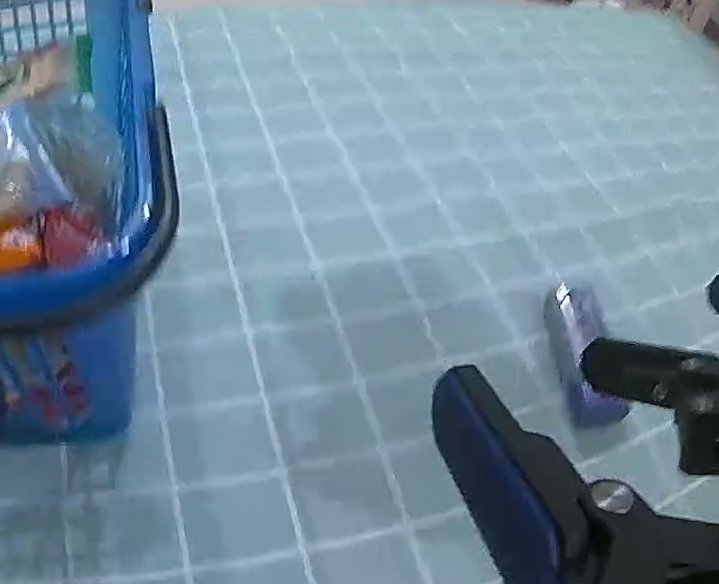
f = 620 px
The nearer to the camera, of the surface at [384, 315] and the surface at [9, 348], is the surface at [9, 348].
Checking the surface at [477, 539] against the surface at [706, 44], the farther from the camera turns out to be the surface at [706, 44].
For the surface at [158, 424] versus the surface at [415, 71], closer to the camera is the surface at [158, 424].
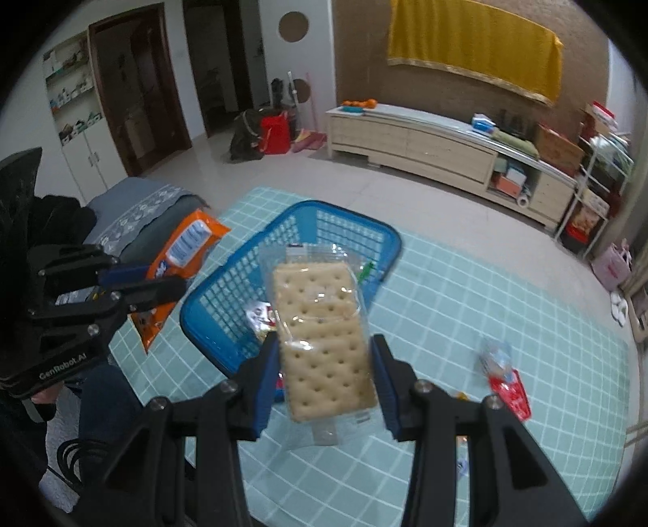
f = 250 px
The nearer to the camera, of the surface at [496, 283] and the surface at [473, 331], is the surface at [473, 331].
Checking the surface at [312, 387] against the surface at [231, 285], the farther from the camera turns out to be the surface at [231, 285].
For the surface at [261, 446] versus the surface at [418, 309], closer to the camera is the surface at [261, 446].
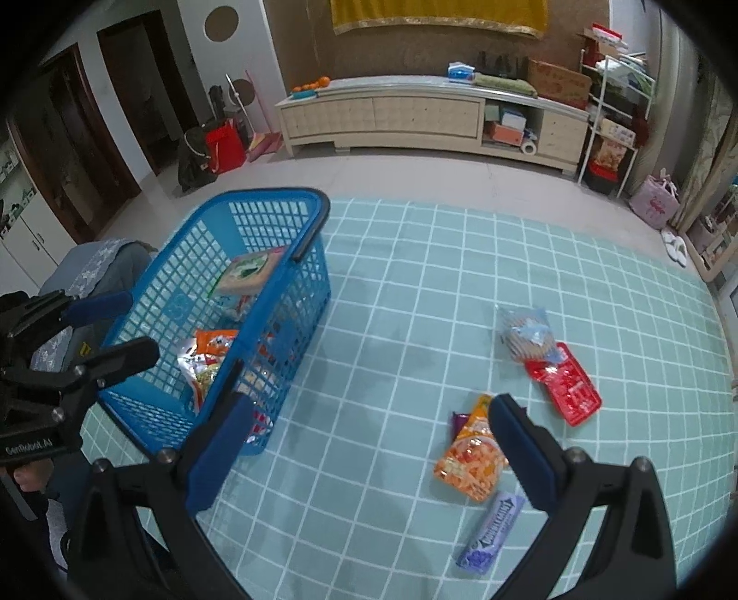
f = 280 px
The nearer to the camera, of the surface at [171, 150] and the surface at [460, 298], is the surface at [460, 298].
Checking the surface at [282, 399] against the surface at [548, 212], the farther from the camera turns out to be the surface at [548, 212].
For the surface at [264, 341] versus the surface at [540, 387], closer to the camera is the surface at [264, 341].
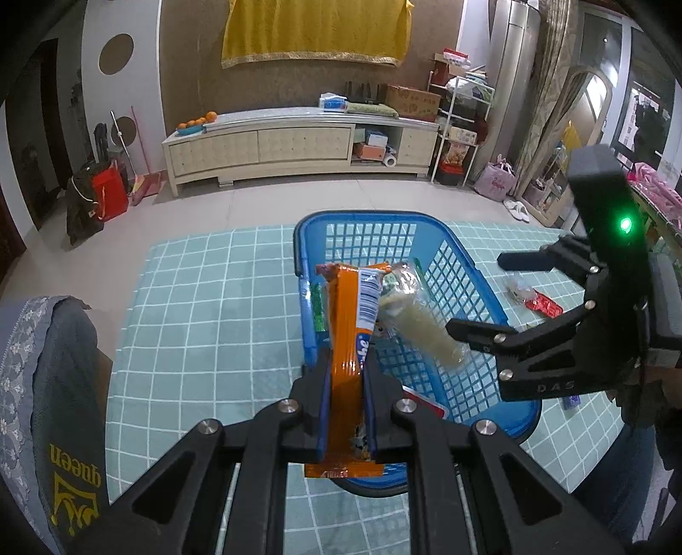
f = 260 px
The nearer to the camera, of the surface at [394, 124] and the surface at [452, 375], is the surface at [452, 375].
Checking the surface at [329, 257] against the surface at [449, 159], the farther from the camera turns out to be the surface at [449, 159].
